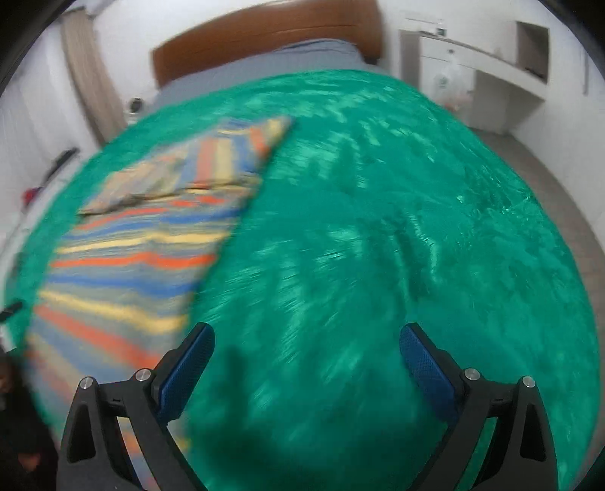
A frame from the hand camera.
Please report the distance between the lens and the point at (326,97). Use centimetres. 41.1 centimetres
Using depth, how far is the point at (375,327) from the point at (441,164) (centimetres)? 20.3 centimetres
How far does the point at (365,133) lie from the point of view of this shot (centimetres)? 27.4 centimetres
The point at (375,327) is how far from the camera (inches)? 5.0 inches
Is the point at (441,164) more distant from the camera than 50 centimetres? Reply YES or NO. NO
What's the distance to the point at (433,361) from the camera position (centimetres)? 7.1 centimetres
